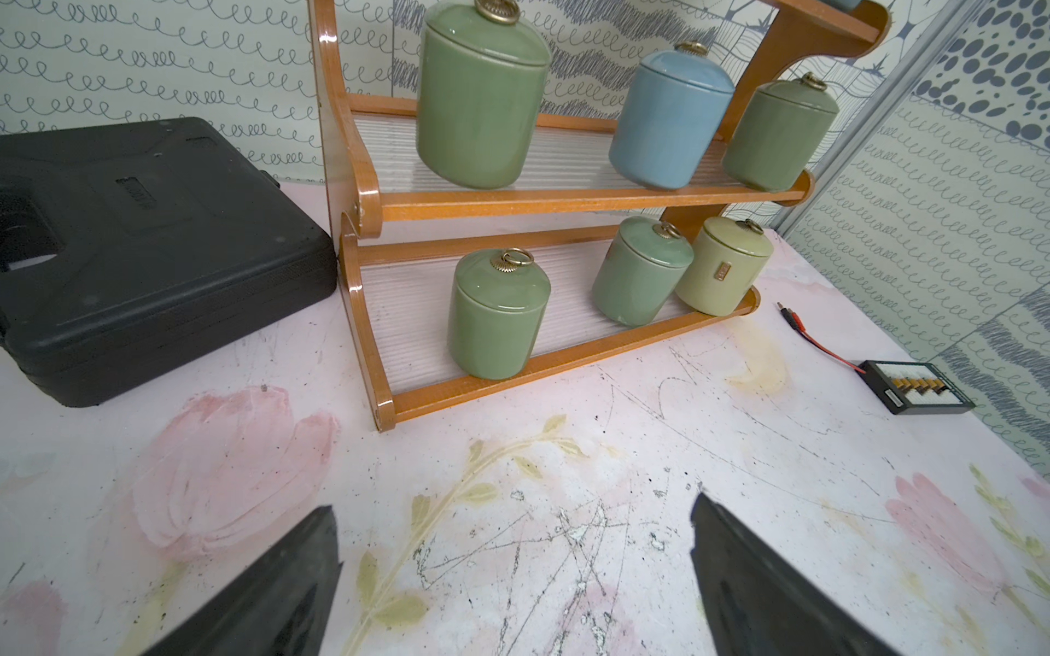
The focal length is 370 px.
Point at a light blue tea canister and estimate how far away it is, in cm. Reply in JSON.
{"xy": [680, 94], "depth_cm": 26.2}
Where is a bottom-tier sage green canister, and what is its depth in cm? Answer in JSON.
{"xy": [501, 290], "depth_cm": 26.3}
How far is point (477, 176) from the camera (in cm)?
22.9
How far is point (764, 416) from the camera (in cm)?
39.7
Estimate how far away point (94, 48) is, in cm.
34.9
